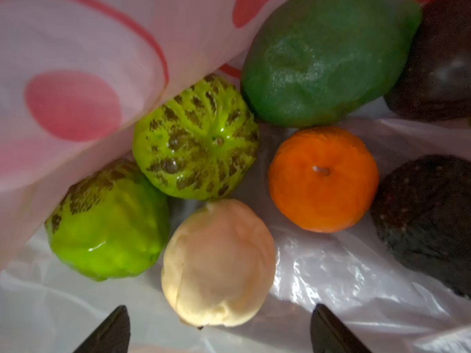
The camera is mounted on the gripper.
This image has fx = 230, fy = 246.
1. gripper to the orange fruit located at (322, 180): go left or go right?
Right.
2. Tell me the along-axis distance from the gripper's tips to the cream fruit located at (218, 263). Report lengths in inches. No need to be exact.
1 inch.
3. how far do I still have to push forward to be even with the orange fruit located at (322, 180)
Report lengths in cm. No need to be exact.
5 centimeters.
